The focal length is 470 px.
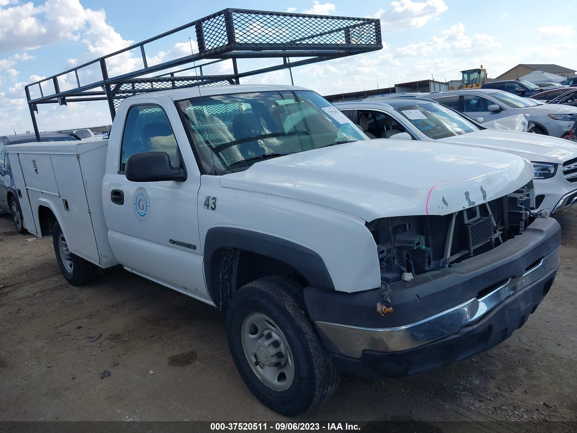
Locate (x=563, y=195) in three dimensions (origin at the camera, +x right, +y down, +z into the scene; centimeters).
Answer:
(315, -24, 541)

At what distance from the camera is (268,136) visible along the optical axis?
3488 mm

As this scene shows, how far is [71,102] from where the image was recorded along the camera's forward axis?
238 inches

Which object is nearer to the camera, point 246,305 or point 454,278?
point 454,278

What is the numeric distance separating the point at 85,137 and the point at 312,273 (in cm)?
1333

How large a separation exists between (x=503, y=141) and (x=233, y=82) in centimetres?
343

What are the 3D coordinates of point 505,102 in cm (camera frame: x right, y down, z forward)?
(480, -252, 1043)

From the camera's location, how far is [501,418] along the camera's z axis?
269cm

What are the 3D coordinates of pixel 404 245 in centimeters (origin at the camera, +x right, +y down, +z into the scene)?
(59, 15, 239)

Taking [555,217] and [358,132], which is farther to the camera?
[555,217]

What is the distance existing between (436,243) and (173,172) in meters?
1.78

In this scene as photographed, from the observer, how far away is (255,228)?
8.93 ft

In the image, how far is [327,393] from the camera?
2.60 meters

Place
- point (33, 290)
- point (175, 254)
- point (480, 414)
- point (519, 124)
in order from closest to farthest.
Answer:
1. point (480, 414)
2. point (175, 254)
3. point (33, 290)
4. point (519, 124)

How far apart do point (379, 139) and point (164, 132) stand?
179cm

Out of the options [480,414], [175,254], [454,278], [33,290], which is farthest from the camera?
[33,290]

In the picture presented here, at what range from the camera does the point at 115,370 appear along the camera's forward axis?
12.0 ft

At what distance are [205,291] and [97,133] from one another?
9.47 metres

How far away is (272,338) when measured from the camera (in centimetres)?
280

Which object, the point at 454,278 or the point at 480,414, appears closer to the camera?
the point at 454,278

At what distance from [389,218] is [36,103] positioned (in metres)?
5.65

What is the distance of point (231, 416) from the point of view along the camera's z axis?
9.62 feet

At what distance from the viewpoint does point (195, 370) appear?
11.5 ft
